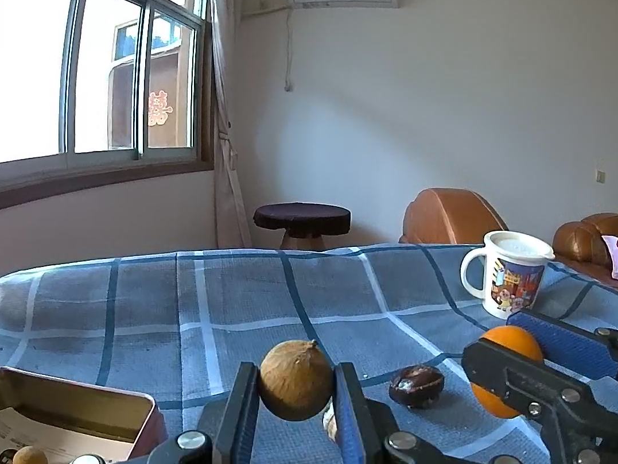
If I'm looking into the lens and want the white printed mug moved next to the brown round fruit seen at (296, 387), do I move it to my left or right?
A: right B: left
A
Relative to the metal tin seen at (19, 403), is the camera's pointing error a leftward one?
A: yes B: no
B
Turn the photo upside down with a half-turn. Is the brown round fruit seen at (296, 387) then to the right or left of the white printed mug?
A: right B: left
A
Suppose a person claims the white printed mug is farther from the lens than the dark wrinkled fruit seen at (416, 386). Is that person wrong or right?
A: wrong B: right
B
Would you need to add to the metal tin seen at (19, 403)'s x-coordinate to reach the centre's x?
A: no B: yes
B
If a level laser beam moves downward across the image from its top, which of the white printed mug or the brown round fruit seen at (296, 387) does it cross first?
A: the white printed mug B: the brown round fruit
A
